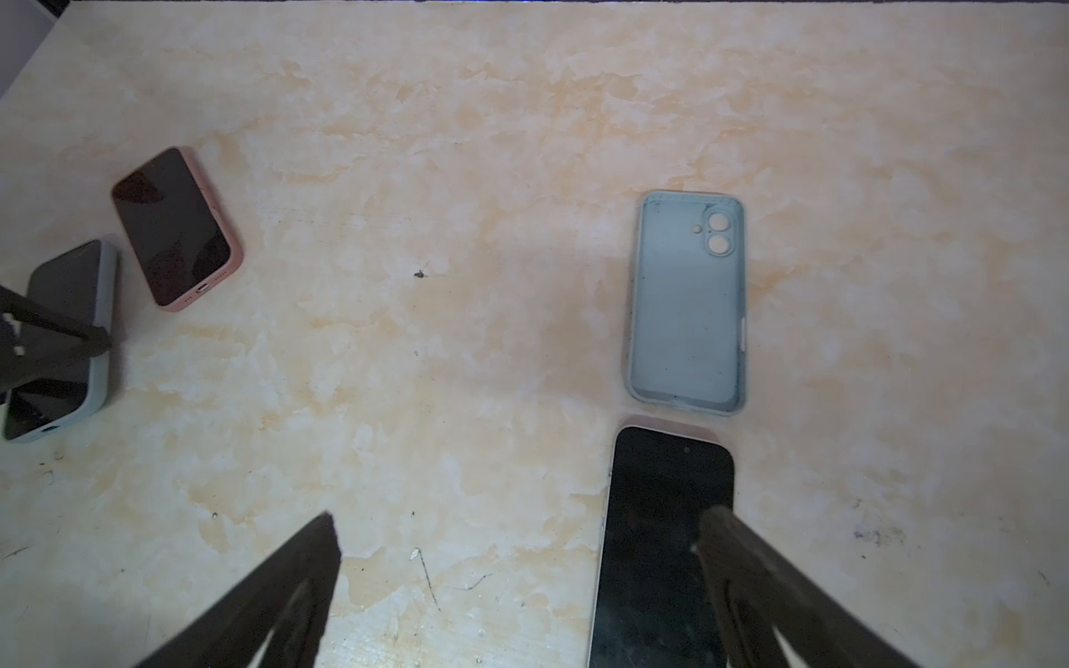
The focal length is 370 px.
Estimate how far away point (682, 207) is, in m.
0.286
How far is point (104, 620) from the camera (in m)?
0.242
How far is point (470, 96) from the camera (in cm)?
34.6
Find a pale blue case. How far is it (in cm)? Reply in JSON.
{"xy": [688, 302], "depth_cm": 26.5}
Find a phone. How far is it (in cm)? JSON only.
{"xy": [184, 242], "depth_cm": 31.7}
